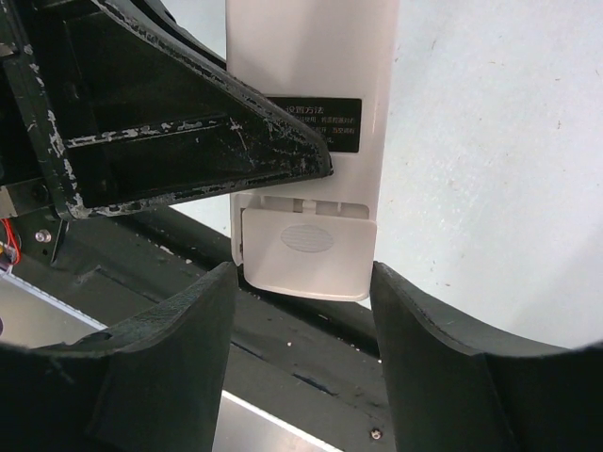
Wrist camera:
| closest between pixel (34, 122) and pixel (478, 46) | pixel (34, 122) |
| depth reading for pixel (421, 294) | 10.6 centimeters |
| distance camera to pixel (568, 219) | 29.8 centimeters |
| pixel (384, 209) camera range | 32.2 centimeters |
| straight-line distance pixel (478, 46) to pixel (384, 209) | 14.3 centimeters |
| pixel (439, 129) z-depth | 29.6 centimeters |
| pixel (455, 185) depth | 30.7 centimeters |
